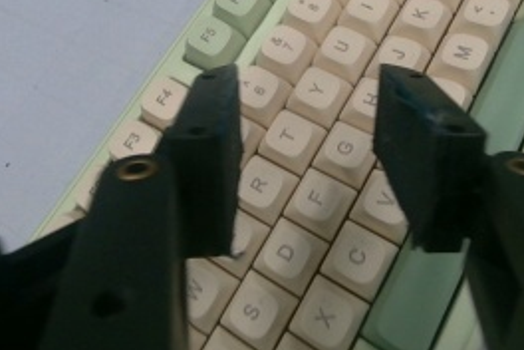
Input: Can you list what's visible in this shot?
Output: A keyboard with cream and green keys, two dark gripper jaws and a plain pale surface.
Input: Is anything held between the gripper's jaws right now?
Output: No, nothing is held
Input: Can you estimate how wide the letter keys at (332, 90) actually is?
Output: 16 mm.
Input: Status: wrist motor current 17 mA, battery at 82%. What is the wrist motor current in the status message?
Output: The wrist motor current is 17 mA.
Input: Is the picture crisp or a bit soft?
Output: A bit soft and blurry
